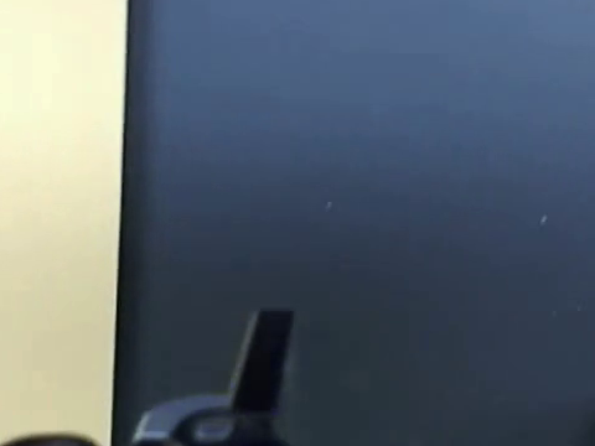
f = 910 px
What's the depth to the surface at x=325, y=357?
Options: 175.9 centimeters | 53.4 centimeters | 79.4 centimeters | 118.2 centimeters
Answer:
53.4 centimeters
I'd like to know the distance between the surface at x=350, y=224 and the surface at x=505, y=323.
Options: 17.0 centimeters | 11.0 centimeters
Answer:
11.0 centimeters
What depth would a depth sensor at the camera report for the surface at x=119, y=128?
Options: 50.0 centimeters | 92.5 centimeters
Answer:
50.0 centimeters
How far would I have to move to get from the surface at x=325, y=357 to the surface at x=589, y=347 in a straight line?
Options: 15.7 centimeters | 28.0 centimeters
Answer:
15.7 centimeters
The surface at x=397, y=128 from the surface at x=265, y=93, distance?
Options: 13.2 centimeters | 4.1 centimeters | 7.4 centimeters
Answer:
7.4 centimeters
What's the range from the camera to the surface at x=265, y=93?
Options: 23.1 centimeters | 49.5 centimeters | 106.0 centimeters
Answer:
49.5 centimeters
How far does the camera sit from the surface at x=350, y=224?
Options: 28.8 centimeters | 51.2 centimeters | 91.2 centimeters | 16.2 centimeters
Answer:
51.2 centimeters
